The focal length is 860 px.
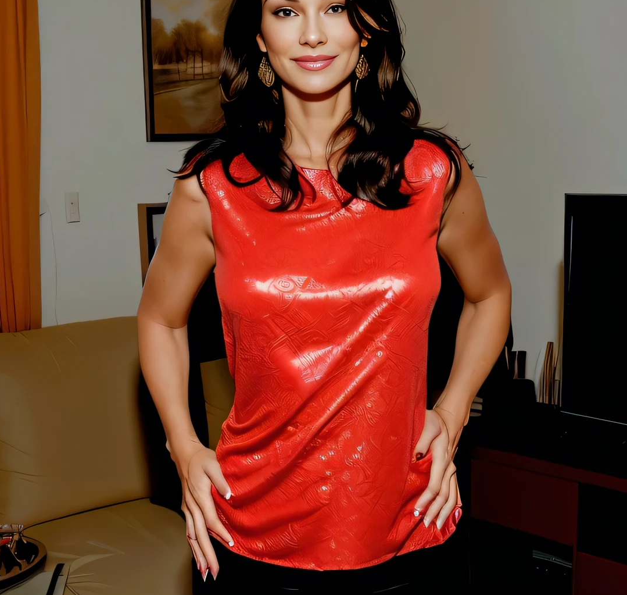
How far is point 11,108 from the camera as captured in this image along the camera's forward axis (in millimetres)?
2728

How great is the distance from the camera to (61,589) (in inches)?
83.7

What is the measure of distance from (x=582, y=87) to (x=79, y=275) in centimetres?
182

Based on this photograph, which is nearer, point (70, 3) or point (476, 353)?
point (476, 353)

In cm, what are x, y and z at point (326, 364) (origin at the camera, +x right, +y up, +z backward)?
(2, -9, -112)

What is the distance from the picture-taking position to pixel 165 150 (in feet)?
10.5

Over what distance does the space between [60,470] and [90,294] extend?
27.8 inches

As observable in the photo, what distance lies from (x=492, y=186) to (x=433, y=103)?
1.57 feet

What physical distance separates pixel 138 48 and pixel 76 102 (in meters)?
0.31

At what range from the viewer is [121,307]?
3129 mm

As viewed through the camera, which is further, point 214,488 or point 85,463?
point 85,463

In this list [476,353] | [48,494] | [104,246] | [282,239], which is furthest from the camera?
[104,246]

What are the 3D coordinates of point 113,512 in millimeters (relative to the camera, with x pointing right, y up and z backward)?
(-617, -665, -2641)

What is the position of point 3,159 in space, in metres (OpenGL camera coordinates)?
(-0.98, 0.43, -2.74)

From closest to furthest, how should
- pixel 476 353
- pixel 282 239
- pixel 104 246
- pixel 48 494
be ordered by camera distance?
pixel 282 239 → pixel 476 353 → pixel 48 494 → pixel 104 246

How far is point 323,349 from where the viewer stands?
112 cm

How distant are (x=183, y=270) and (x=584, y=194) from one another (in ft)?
5.44

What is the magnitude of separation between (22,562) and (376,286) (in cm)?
150

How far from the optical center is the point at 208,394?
9.36 feet

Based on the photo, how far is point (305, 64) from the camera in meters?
1.18

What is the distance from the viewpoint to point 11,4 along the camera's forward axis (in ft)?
8.90

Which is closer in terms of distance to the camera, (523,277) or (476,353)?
(476,353)

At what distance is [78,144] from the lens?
9.81 feet
